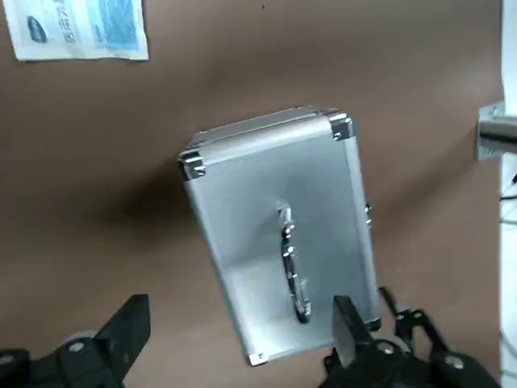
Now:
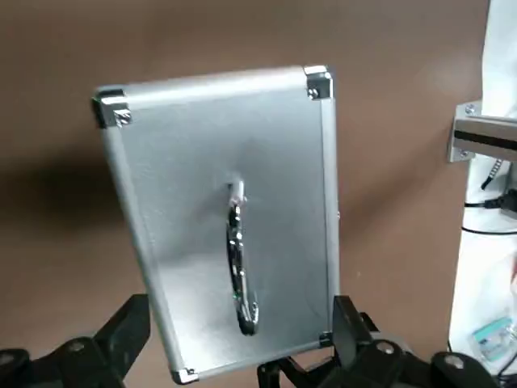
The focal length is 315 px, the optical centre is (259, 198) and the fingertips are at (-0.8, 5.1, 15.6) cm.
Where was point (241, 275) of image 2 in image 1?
[294, 279]
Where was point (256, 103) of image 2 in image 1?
[295, 148]
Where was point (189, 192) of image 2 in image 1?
[250, 218]
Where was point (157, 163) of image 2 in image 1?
[225, 200]
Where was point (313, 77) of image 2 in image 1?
[336, 123]
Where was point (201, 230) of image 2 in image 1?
[261, 244]
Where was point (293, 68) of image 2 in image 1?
[321, 118]
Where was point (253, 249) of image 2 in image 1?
[302, 254]
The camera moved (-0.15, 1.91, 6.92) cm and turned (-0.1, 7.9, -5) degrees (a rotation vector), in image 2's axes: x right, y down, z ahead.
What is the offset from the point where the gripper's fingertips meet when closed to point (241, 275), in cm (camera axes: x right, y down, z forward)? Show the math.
Same point in image 1: (294, 279)
Lens distortion: small
Corrected for the turn = (294, 279) rotated by (0.1, -7.9, 5) degrees = (243, 279)
Shift in y = 279 - 275 = 4 px, too small to triangulate
Depth ≈ 21.6 cm
Right of the camera = (x - centre x) × depth / focal length = (241 - 259) × 21.6 / 315 = -1.2 cm
Down from the camera = (y - centre y) × depth / focal length = (275 - 198) × 21.6 / 315 = 5.3 cm
From the fingertips = (right, down, depth) - fingertips = (-1.2, 5.3, 21.6) - (-0.8, 5.1, 15.6) = (-0.4, 0.2, 6.0) cm
Between the fingers? no
